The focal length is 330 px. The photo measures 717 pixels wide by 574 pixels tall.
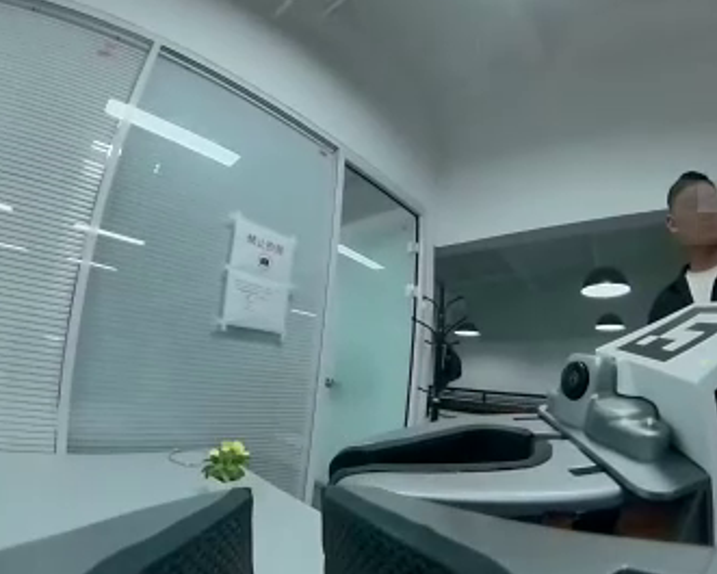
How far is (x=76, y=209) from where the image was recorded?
79.7 cm

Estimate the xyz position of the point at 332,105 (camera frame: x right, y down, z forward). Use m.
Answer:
(-0.120, -1.084, 1.858)

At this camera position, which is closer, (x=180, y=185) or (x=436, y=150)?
(x=180, y=185)

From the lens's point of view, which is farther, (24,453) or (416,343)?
(416,343)

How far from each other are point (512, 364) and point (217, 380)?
4007mm

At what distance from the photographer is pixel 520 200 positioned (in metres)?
2.25

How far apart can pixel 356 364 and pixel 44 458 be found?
1.50m

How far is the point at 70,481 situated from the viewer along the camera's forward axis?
1.629ft

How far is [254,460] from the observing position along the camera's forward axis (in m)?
1.18

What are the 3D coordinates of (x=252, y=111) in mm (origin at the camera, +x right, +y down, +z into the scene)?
(-459, -833, 1402)

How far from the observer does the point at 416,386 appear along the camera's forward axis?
217.7 cm

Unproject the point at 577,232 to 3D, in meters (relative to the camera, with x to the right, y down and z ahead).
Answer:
(1.445, -0.379, 2.065)

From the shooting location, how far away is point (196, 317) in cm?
107.6

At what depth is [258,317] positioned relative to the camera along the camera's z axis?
1284 millimetres

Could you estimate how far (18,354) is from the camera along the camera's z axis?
1.988 ft

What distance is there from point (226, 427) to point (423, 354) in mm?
1493

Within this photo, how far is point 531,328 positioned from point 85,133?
4639 millimetres

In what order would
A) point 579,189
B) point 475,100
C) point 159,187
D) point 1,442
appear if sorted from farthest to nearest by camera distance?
point 475,100, point 579,189, point 159,187, point 1,442

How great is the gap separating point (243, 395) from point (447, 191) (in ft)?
7.20

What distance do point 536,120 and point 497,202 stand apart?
721 mm

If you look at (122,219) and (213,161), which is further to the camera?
(213,161)

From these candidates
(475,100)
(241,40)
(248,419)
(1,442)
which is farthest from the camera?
(475,100)

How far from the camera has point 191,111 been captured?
1164mm
